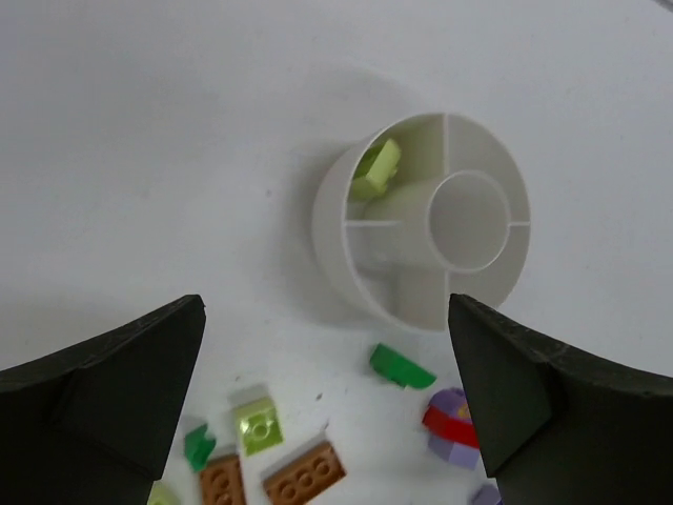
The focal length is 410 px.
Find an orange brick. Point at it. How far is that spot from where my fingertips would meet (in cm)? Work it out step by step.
Where the fingertips would meet: pixel (323, 303), depth ≈ 14.9 cm
Orange brick: pixel (221, 478), depth ≈ 31.0 cm
Ahead = object depth − fingertip depth = 31.0 − 14.9 = 16.1 cm
Right of the fingertips ≈ -8.4 cm
Down from the fingertips ≈ 15.1 cm
Straight-line distance = √(ahead² + right² + down²) = √(16.1² + (-8.4)² + 15.1²) = 23.6 cm
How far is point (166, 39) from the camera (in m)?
0.30
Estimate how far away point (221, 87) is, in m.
0.31
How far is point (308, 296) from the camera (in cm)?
34.0
